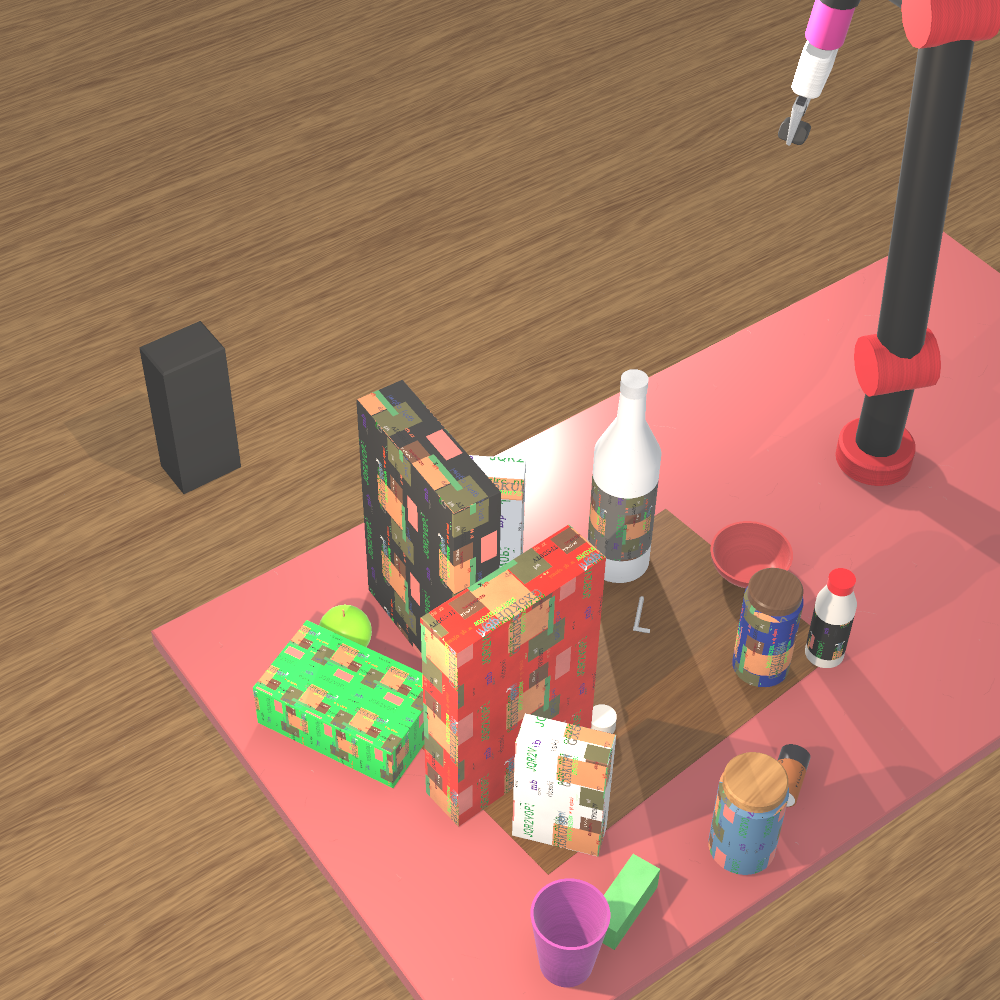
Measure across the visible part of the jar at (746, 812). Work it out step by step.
Physical span ~ 6.8 cm
Edge pixels: (715, 806), (782, 820)
Span in the image = sqrt((782 - 715)**2 + (820 - 806)**2) = 68 px
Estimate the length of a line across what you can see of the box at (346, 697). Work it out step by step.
Physical span ~ 12.4 cm
Edge pixels: (320, 752), (370, 649)
Span in the image = sqrt((370 - 320)**2 + (752 - 649)**2) = 114 px
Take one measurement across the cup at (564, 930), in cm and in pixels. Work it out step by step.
Physical span ~ 10.8 cm
Edge pixels: (548, 980), (581, 880)
Span in the image = sqrt((581 - 548)**2 + (980 - 880)**2) = 105 px
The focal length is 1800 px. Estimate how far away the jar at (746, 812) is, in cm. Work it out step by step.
Distance = focal length * physical span / span in the image = 1800 * 6.8 / 68 = 180.0 cm
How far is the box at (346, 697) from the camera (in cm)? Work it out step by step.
Distance = focal length * physical span / span in the image = 1800 * 12.4 / 114 = 195.8 cm
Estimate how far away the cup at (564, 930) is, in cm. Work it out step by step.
Distance = focal length * physical span / span in the image = 1800 * 10.8 / 105 = 185.1 cm
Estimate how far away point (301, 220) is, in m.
3.979
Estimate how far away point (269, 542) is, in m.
3.350
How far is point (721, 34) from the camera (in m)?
4.485
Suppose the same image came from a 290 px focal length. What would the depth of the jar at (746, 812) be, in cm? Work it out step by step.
Distance = focal length * physical span / span in the image = 290 * 6.8 / 68 = 29.0 cm
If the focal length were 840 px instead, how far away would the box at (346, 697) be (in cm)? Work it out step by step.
Distance = focal length * physical span / span in the image = 840 * 12.4 / 114 = 91.4 cm
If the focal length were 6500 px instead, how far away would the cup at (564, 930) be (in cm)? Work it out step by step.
Distance = focal length * physical span / span in the image = 6500 * 10.8 / 105 = 668.6 cm
